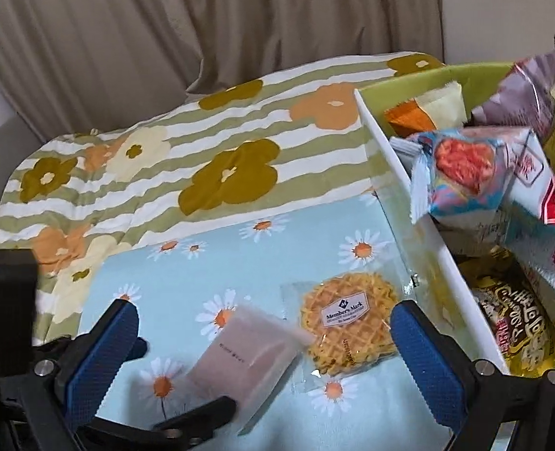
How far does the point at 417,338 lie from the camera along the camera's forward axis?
8.7cm

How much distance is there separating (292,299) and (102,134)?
137.2 cm

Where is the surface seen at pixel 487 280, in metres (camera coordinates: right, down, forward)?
(0.159, 0.042, 0.182)

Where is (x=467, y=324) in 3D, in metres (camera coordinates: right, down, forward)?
(0.086, 0.045, 0.109)

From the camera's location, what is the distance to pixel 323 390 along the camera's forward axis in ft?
0.671

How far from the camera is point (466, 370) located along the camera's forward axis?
0.065 metres

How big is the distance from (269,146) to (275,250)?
1.702 ft

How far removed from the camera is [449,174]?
117mm

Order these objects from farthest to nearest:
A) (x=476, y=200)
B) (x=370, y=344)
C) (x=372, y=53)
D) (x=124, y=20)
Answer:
(x=372, y=53) → (x=124, y=20) → (x=370, y=344) → (x=476, y=200)

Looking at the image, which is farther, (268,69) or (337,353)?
(268,69)

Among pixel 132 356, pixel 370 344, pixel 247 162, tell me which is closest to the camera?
pixel 370 344

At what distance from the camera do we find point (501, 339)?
0.140 m

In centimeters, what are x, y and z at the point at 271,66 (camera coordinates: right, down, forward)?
(-2.1, -71.7, 121.4)

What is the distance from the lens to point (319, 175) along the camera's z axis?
25.36 inches

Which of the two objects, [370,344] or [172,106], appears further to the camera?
[172,106]

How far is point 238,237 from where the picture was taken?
1.074 ft

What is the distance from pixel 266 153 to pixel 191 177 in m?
0.210

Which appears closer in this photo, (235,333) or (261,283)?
(235,333)

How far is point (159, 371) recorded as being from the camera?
0.250m

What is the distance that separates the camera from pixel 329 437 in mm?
179

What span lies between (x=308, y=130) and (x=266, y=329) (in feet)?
2.137

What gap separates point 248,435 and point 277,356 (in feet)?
0.239

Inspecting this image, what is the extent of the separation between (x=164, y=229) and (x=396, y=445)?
625mm
